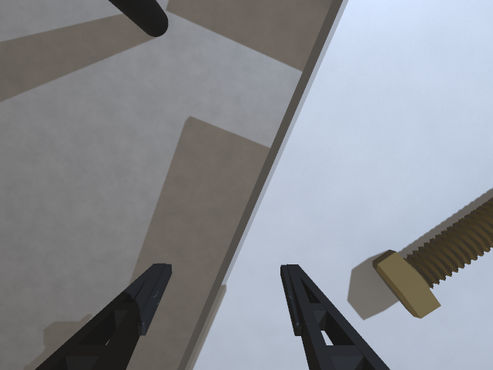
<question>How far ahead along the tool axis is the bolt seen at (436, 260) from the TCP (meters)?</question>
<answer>~0.036 m</answer>
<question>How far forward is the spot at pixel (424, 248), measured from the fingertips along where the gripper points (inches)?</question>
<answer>~1.7 in</answer>
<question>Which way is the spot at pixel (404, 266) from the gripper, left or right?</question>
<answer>right</answer>
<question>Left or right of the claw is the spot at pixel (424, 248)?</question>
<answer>right</answer>
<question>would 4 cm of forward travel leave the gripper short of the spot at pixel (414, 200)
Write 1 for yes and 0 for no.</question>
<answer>1</answer>
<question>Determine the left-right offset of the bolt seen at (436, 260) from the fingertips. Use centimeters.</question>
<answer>right by 10.3 cm</answer>
